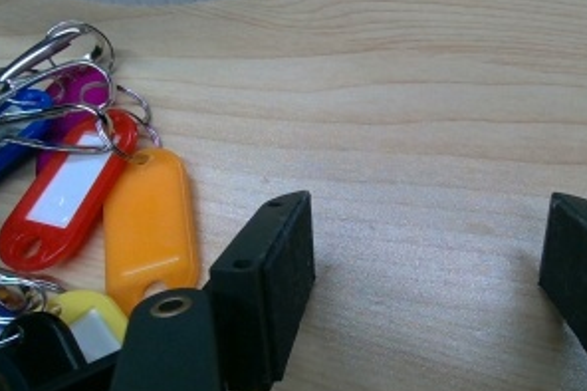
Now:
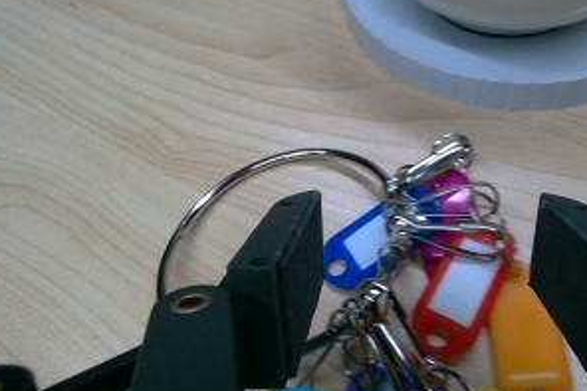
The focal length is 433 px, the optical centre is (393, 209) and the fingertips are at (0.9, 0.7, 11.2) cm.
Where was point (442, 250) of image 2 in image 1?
[50, 151]
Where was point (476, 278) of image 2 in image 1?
[86, 173]
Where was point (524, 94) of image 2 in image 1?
out of view
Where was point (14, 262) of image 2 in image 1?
out of view
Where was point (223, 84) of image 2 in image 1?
out of view
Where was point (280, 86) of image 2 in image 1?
out of view
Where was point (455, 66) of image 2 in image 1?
out of view
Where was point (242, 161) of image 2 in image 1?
out of view
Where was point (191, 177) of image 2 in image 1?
out of view
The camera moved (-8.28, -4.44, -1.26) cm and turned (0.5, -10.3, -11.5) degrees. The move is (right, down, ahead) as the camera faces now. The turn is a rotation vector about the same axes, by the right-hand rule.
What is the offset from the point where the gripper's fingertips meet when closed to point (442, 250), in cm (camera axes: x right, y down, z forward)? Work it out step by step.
In image 1: (50, 151)
Lens distortion: small
Corrected for the turn = (50, 151) rotated by (-0.5, 10.3, 11.5) degrees = (177, 108)
Disparity in x = 177 - 442 = -265 px
Pixels from centre = 177 - 393 = -216 px
Depth = (focal length · move right - pixels from centre · move ahead) / disparity = (433 · (-8.28) - (-216) · (-1.26)) / (-265) = (-3585.24 - 272.16) / (-265) = -3857.4 / (-265) = 14.6 cm
Right of the camera = (x - centre x) · depth / focal length = (442 - 393) · 14.6 / 433 = 1.7 cm
Down from the camera = (y - centre y) · depth / focal length = (250 - 209) · 14.6 / 433 = 1.4 cm
Offset = (right, down, depth) - fingertips = (1.7, 1.4, 14.6) - (0.9, 0.7, 11.2) = (0.8, 0.7, 3.4) cm
Between the fingers? no
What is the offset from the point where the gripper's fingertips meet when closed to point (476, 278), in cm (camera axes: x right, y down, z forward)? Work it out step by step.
In image 1: (86, 173)
Lens distortion: small
Corrected for the turn = (86, 173) rotated by (-0.5, 10.3, 11.5) degrees = (202, 133)
Disparity in x = 202 - 476 = -274 px
Pixels from centre = 202 - 393 = -191 px
Depth = (focal length · move right - pixels from centre · move ahead) / disparity = (433 · (-8.28) - (-191) · (-1.26)) / (-274) = (-3585.24 - 240.66) / (-274) = -3825.9 / (-274) = 14.0 cm
Right of the camera = (x - centre x) · depth / focal length = (476 - 393) · 14.0 / 433 = 2.7 cm
Down from the camera = (y - centre y) · depth / focal length = (278 - 209) · 14.0 / 433 = 2.2 cm
Offset = (right, down, depth) - fingertips = (2.7, 2.2, 14.0) - (0.9, 0.7, 11.2) = (1.8, 1.5, 2.8) cm
Between the fingers? no
